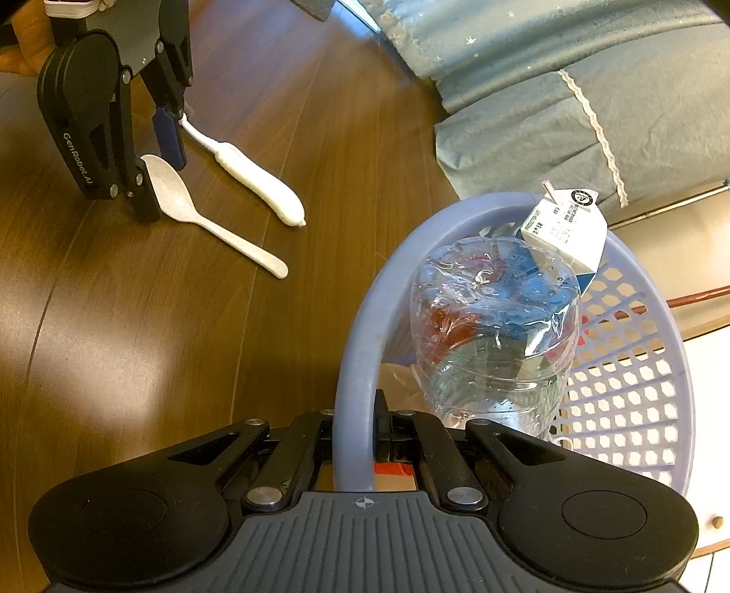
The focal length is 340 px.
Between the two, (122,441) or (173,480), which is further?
(122,441)

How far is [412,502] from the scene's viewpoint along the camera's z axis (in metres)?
0.058

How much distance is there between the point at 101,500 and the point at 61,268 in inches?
7.68

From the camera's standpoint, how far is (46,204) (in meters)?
0.185

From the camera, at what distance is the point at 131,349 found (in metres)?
0.215

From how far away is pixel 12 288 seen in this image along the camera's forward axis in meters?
0.160

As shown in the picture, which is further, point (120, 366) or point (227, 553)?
point (120, 366)

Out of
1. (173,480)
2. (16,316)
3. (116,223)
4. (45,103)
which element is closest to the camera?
(173,480)

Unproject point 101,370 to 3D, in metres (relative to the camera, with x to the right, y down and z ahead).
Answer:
(-0.127, 0.025, 0.196)

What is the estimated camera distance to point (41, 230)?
0.181m

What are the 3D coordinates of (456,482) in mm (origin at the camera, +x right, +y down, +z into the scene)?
(33, 32, 62)

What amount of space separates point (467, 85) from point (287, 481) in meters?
0.985

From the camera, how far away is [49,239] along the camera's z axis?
185 mm

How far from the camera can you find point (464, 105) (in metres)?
0.674

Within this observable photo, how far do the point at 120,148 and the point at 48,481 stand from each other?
19.7cm

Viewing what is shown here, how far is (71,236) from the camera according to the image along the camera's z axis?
19.8 centimetres

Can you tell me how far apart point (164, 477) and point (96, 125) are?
0.521ft

